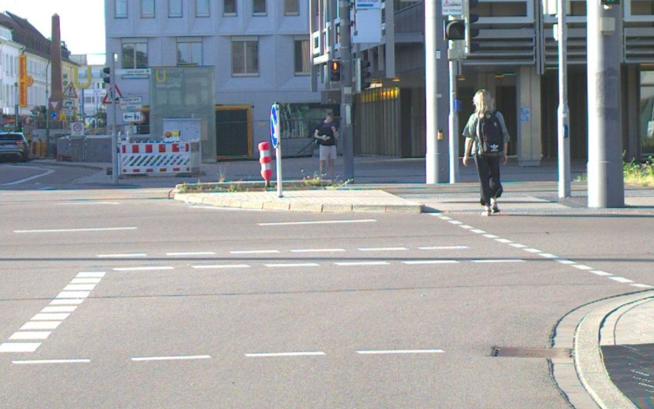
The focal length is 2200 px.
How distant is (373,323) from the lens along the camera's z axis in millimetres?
15407

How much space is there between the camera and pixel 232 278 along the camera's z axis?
1964cm

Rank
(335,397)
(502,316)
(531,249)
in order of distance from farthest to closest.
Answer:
(531,249) → (502,316) → (335,397)

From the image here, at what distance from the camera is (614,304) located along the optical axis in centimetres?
1704

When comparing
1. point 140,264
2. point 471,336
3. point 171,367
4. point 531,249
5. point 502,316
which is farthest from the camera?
point 531,249

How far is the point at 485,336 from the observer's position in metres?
14.6

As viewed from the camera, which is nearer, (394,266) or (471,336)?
(471,336)

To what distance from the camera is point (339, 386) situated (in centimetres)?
1199

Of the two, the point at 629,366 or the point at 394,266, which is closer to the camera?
the point at 629,366

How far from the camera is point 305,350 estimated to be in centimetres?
1375

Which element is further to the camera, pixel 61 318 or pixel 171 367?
pixel 61 318

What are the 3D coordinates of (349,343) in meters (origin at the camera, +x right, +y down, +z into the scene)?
(0.14, 0.88, 14.09)

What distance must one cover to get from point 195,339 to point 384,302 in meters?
2.91

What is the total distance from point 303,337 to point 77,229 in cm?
1213

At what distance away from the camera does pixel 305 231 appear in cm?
2564

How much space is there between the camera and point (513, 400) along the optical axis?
11493 mm

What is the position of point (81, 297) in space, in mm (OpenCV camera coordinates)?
(-1995, 752, 17883)

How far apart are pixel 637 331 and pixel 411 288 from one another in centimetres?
387

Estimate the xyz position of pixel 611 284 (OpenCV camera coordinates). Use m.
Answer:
(2.45, 0.68, 18.99)

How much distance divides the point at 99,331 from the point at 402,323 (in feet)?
6.90

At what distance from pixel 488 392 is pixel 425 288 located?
6677 mm

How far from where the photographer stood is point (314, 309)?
54.2 feet

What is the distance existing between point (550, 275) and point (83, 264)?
4.63 metres
